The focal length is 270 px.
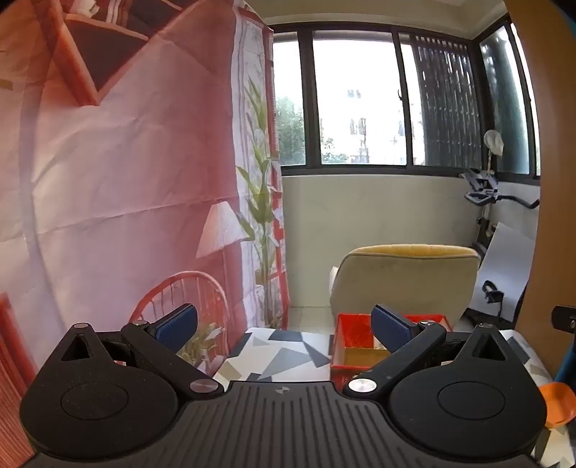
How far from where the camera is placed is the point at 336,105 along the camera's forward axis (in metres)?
1.806

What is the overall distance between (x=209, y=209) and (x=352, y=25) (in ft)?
6.818

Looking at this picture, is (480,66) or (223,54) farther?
(480,66)

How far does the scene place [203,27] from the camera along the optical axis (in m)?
0.500

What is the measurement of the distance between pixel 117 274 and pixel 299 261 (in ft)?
5.454

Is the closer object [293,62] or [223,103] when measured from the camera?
[223,103]

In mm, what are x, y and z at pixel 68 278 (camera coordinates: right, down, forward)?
(-301, 50, 285)

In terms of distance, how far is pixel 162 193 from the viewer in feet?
1.561

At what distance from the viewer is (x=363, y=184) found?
178.7 centimetres

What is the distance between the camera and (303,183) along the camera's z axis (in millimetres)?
1845

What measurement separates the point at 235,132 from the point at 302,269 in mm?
1401

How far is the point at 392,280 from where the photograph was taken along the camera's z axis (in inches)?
26.09

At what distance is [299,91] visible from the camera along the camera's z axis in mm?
1817

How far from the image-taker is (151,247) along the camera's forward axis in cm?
45.4

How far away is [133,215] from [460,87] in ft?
8.026

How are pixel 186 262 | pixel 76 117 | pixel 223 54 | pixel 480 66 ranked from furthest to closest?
pixel 480 66, pixel 223 54, pixel 186 262, pixel 76 117

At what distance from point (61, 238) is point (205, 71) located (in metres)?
0.518

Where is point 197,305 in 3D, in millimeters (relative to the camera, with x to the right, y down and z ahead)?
(-201, 144, 595)

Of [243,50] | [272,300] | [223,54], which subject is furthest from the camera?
[272,300]

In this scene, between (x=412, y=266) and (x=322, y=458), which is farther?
(x=412, y=266)

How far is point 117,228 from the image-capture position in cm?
37.5

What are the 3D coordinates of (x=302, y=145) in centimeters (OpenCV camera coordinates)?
(14.0, -73.3, 192.1)

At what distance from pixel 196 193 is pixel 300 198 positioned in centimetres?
134.7
